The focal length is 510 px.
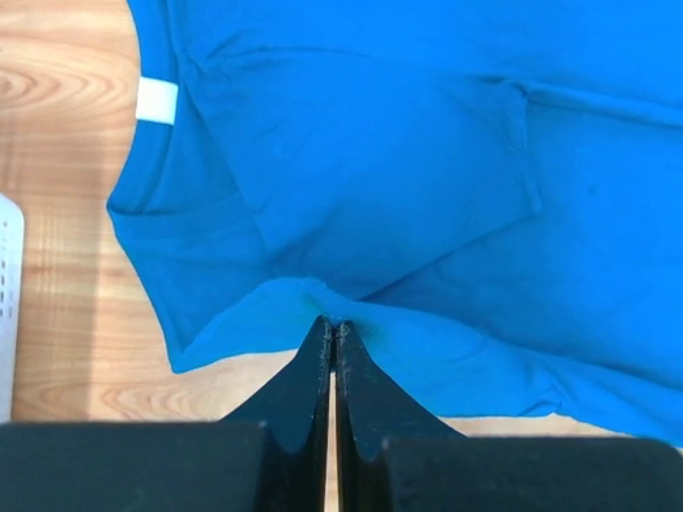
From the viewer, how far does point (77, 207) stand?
1.093 feet

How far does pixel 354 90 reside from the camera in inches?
12.61

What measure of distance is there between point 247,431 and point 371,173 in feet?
0.962

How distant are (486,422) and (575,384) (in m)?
0.058

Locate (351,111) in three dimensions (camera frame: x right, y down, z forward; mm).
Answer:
(6, -90, 320)

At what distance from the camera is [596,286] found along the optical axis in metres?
0.312

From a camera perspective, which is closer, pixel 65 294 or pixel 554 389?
pixel 554 389

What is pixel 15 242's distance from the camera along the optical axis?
0.315 m

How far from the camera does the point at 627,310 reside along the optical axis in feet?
1.019

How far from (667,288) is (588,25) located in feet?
0.552

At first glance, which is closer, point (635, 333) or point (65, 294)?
point (635, 333)

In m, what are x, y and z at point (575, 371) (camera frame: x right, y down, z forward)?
(0.141, 0.070, 0.305)

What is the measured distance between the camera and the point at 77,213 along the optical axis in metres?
0.333

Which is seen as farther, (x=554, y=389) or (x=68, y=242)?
(x=68, y=242)

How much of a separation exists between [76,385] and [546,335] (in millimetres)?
305

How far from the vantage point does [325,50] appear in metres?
0.321

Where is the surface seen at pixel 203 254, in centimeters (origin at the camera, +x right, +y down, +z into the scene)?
(-8.8, -0.1, 32.4)

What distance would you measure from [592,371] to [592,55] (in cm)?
19.3

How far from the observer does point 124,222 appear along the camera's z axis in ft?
1.066

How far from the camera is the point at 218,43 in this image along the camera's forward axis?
323 millimetres

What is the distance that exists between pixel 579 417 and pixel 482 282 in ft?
0.326
